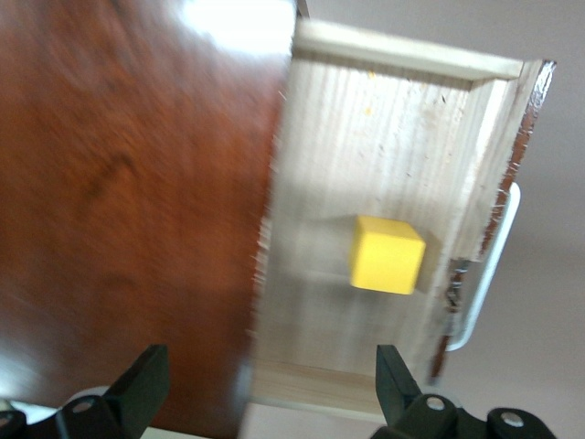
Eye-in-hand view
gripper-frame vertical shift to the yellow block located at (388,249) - 3.2 centimeters up
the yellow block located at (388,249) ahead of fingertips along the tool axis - 11.9 centimeters
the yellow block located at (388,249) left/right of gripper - right
